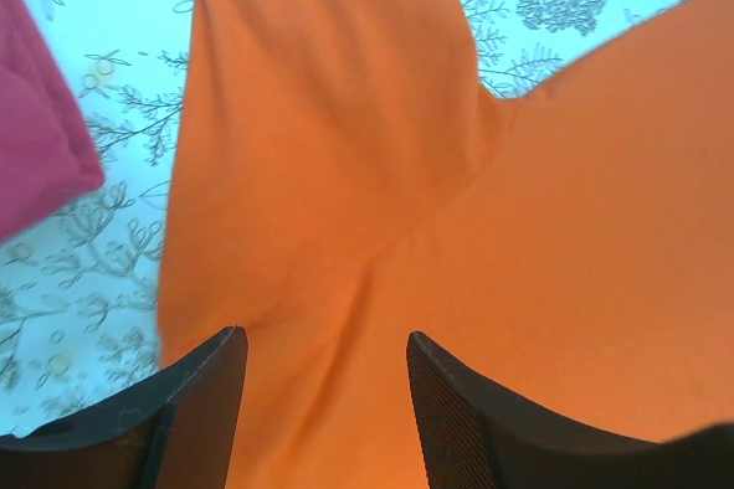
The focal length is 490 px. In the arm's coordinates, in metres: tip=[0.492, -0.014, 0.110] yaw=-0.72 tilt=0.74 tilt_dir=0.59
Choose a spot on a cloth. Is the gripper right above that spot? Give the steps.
Cloth: pixel (368, 201)
Spot straight below the gripper: (282, 288)
Error right in the image: about 0.042 m
Error up in the image: about 0.042 m
Image right, in the arm's axes = (cos(yaw), sin(yaw)) = (cos(-0.72), sin(-0.72)) = (0.752, -0.659)
Image up, in the arm's axes = (-sin(yaw), cos(yaw)) = (0.659, 0.752)
Move = error right * image right + error up * image up = 0.042 * (0.752, -0.659) + 0.042 * (0.659, 0.752) = (0.059, 0.004) m
Goal = tip + move = (0.492, -0.014) + (0.059, 0.004) = (0.551, -0.010) m
Length of the move = sqrt(0.059^2 + 0.004^2) = 0.059 m
Lined up (within 0.02 m)? 0.059 >= 0.02, so no
